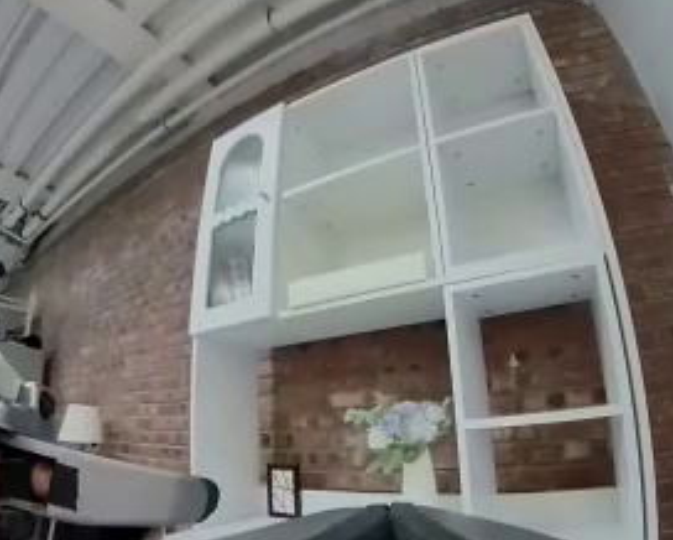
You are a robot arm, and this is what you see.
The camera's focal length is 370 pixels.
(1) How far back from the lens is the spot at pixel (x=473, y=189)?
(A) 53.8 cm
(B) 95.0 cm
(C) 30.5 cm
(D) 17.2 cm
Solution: (B) 95.0 cm
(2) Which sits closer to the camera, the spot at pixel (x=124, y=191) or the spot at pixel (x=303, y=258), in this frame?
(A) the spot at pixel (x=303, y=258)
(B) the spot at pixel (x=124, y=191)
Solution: (A) the spot at pixel (x=303, y=258)
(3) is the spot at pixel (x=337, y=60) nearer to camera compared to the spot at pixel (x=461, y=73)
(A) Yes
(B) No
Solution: (B) No
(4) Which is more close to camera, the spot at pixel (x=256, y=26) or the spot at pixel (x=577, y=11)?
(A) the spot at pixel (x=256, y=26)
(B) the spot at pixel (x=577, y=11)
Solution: (B) the spot at pixel (x=577, y=11)
